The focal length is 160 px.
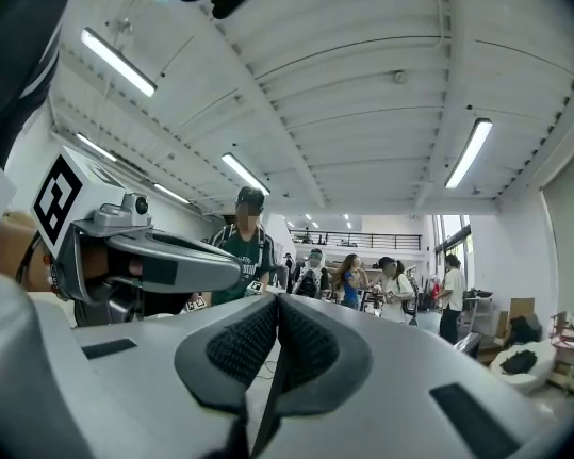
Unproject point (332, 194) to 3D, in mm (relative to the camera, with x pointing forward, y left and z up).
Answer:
(3514, -1046, 784)

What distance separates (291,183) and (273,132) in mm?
1533

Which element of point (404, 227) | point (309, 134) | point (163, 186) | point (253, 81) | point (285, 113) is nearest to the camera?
point (253, 81)

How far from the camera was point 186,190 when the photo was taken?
4451mm

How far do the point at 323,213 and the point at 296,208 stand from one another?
70.4 centimetres

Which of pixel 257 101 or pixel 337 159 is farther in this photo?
pixel 337 159

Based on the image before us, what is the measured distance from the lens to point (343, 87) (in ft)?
4.272

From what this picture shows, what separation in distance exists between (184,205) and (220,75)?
4.578 meters

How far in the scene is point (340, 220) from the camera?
453.2 centimetres

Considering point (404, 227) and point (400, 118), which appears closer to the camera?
point (400, 118)

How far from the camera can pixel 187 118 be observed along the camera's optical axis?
194.6cm

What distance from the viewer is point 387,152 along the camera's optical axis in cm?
204.5

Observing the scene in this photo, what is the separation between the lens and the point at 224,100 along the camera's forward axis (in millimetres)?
1630

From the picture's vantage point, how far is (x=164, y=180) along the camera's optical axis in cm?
406.4

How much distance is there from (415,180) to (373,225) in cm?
257.1

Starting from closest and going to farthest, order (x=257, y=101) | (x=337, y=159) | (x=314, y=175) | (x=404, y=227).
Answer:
(x=257, y=101) < (x=337, y=159) < (x=314, y=175) < (x=404, y=227)

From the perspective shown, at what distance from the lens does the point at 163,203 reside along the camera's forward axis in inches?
172.81

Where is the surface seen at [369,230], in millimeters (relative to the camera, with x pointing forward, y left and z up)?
(4879, -2626, -70)

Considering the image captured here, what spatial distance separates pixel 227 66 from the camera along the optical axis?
3.654 feet

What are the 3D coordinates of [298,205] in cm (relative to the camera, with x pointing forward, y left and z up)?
(409.8, -30.7, 63.0)

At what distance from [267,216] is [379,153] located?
3.104m

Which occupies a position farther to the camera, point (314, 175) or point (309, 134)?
point (314, 175)

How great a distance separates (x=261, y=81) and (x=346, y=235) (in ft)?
14.906
